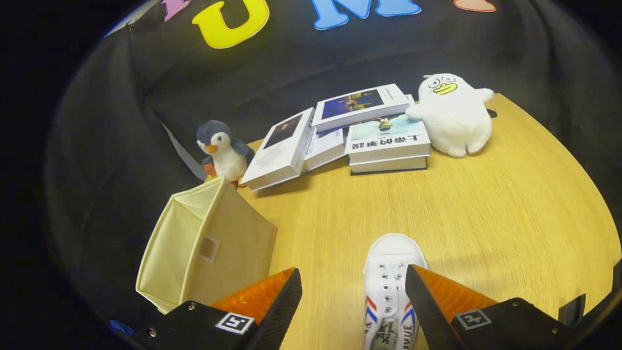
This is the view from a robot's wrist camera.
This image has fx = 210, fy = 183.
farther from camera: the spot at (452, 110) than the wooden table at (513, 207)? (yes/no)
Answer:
Yes
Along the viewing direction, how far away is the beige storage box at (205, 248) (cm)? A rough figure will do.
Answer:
Approximately 25 cm
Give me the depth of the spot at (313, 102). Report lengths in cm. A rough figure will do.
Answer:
Approximately 78 cm
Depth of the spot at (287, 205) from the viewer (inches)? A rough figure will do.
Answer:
Approximately 19 in
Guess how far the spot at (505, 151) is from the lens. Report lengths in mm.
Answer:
Approximately 304 mm
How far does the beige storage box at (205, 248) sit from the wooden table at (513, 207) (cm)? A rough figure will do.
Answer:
Approximately 48 cm
